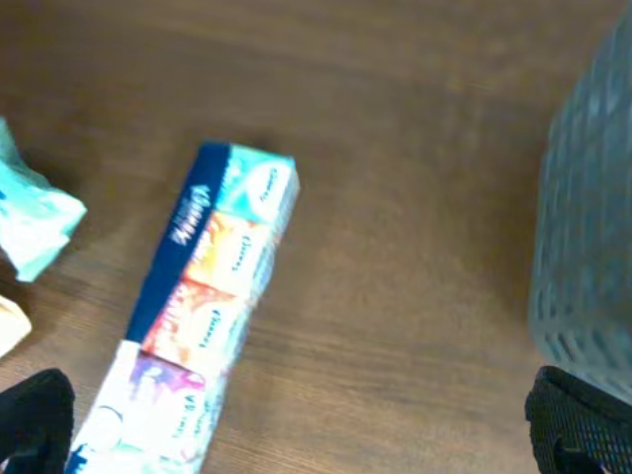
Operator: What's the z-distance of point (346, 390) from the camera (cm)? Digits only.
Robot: 33
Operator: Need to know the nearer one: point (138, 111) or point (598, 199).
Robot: point (598, 199)
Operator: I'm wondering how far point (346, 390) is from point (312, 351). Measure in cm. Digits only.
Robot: 4
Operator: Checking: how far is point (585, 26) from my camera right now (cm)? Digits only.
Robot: 41
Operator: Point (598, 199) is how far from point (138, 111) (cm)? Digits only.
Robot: 37
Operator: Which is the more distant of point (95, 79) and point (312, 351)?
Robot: point (95, 79)
